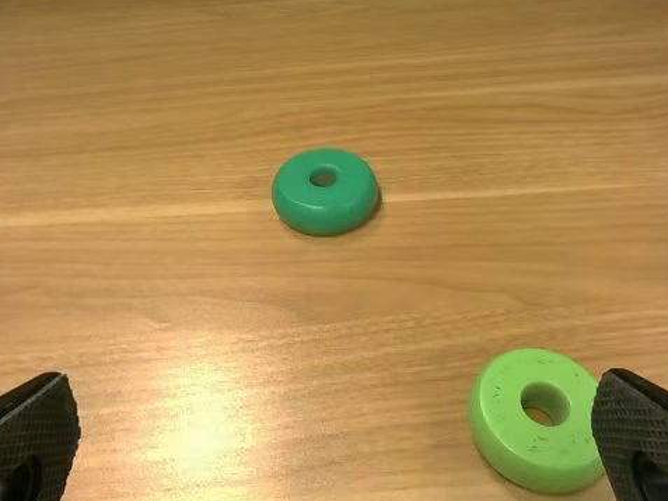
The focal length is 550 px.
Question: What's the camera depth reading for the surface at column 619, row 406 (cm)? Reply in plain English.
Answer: The surface at column 619, row 406 is at a depth of 7.7 cm.

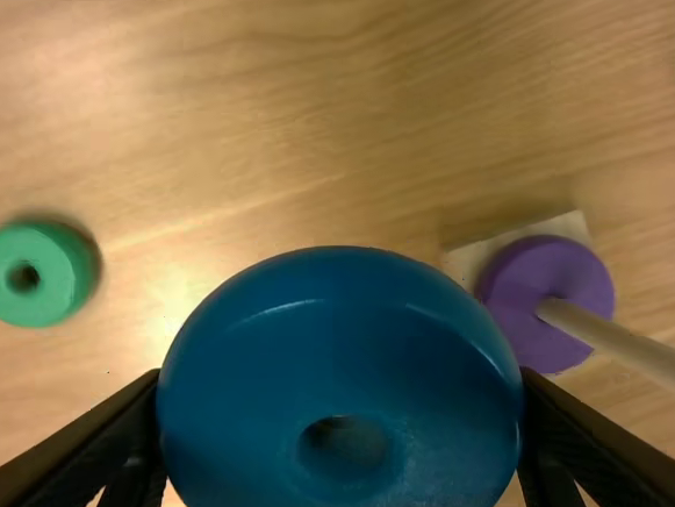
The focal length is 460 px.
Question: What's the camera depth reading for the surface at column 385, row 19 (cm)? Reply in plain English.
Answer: The surface at column 385, row 19 is at a depth of 24.4 cm.

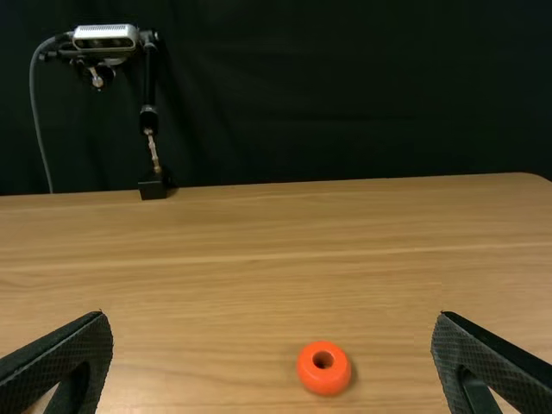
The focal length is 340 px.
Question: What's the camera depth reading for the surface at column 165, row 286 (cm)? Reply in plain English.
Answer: The surface at column 165, row 286 is at a depth of 39.2 cm.

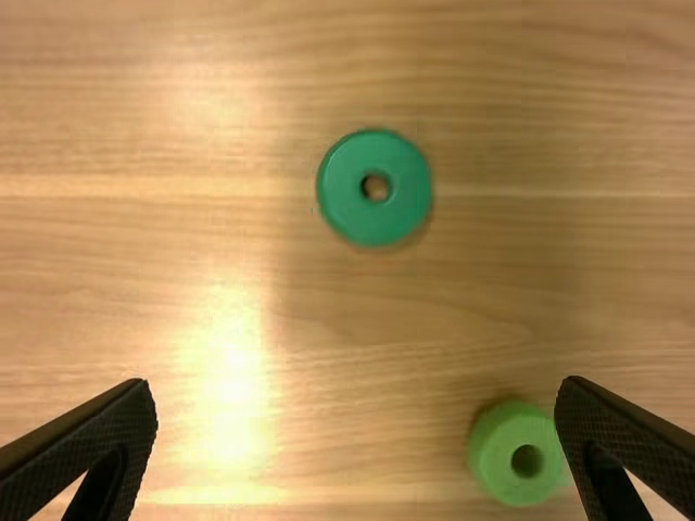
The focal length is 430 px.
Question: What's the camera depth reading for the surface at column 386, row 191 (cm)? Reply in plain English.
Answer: The surface at column 386, row 191 is at a depth of 21.8 cm.

